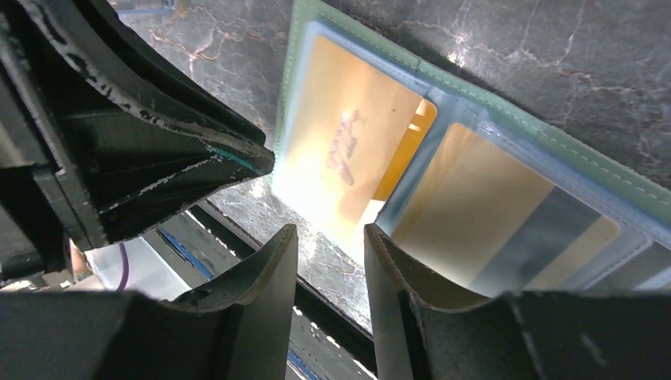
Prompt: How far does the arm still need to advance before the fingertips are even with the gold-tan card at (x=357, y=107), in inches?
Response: 1.2 in.

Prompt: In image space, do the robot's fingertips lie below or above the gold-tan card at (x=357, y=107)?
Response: Below.

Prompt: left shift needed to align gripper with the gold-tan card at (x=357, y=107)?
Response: No.

